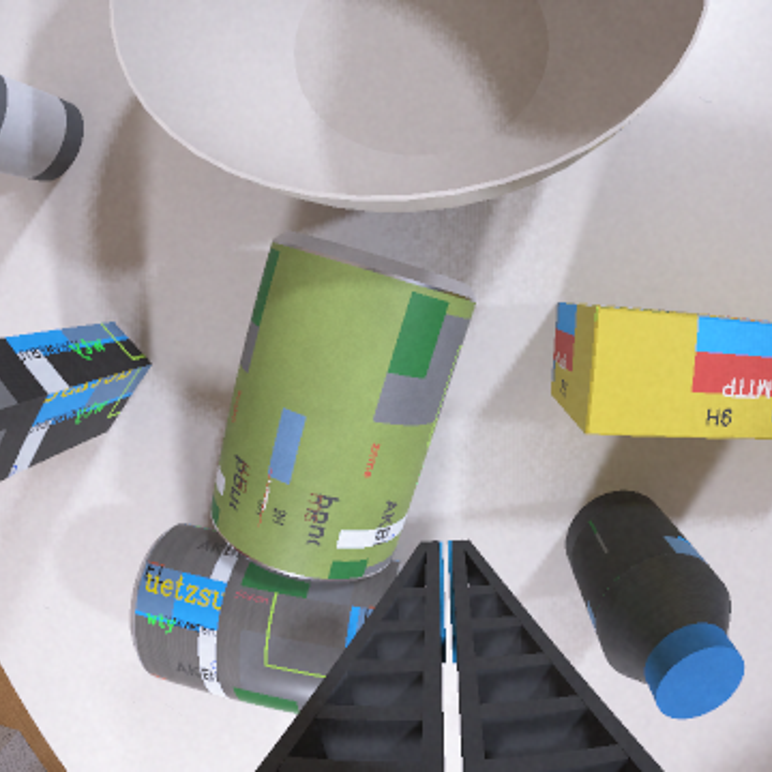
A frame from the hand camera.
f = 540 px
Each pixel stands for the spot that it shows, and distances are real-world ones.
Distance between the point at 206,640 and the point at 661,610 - 16.2 centimetres
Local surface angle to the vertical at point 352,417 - 71°
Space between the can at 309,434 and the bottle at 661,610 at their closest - 7.4 centimetres
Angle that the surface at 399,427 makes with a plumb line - 45°
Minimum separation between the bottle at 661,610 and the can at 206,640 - 6.9 centimetres
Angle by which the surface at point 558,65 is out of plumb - 42°
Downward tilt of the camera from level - 77°
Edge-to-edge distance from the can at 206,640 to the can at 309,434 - 0.5 centimetres
